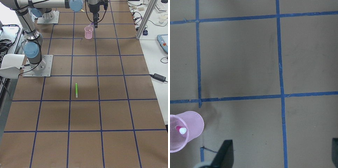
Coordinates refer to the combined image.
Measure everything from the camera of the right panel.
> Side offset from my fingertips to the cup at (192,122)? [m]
0.21 metres left, more or less.
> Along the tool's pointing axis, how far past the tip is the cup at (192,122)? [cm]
25 centimetres in the pointing direction.
